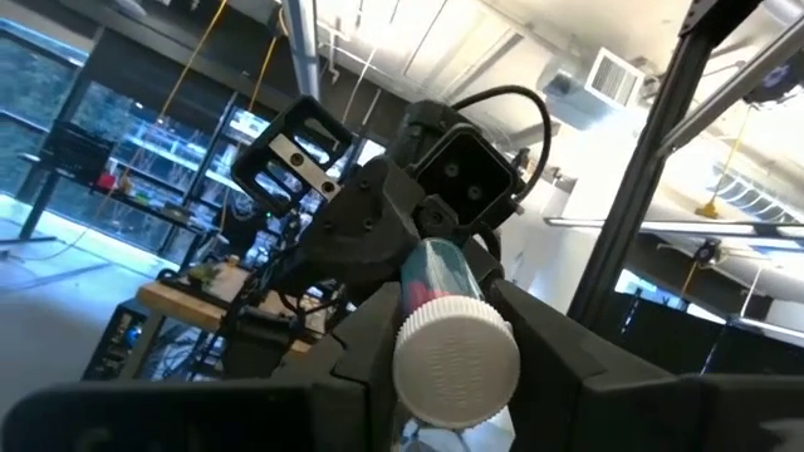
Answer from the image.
Q1. More than 60 millimetres wide: is that true of the wide white cap? (Y/N)
A1. N

Q2. How far away from the viewer does the wide white cap sit (millimetres)?
A2. Somewhere near 80 millimetres.

